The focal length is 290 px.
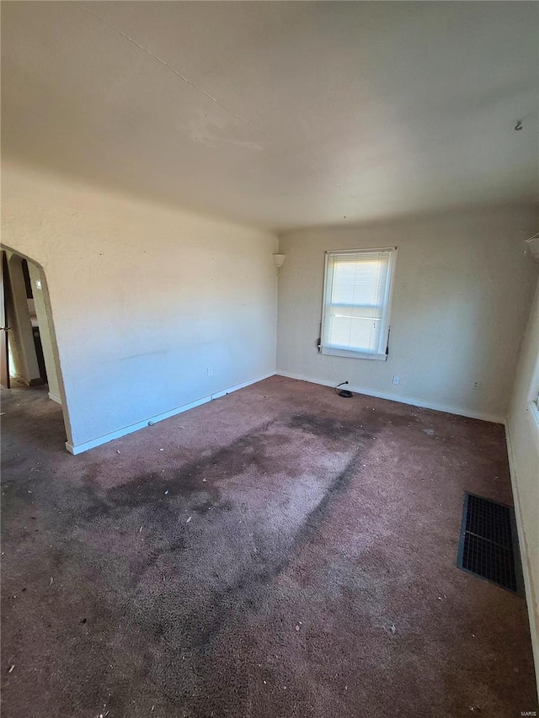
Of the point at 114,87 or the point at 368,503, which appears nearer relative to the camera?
the point at 114,87

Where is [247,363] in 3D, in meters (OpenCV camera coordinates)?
(-0.34, 0.06, 4.52)

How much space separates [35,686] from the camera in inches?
44.1

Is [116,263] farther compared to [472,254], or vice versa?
[472,254]

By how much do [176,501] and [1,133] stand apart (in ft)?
7.94

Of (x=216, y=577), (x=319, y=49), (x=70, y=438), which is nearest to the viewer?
(x=319, y=49)

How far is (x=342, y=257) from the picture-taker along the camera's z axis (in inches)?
164

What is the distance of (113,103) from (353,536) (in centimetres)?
260

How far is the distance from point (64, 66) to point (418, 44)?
49.5 inches

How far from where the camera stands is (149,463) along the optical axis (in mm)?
2566

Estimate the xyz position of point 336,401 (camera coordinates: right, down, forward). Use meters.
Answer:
(0.91, 0.57, 4.01)

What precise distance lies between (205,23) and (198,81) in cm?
28

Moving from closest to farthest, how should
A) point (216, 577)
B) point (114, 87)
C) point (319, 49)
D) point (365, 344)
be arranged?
1. point (319, 49)
2. point (114, 87)
3. point (216, 577)
4. point (365, 344)

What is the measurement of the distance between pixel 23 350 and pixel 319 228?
15.1ft

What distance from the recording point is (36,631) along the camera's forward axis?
130 centimetres

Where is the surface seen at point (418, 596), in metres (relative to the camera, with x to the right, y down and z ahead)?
(0.75, 1.19, 1.48)

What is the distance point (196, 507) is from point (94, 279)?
212cm

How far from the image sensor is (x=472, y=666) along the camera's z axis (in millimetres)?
1205

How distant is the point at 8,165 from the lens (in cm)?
199

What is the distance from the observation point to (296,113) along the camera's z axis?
1.36 metres

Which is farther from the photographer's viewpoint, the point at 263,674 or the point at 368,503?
the point at 368,503

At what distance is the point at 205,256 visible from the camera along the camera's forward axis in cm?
356

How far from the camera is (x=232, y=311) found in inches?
160
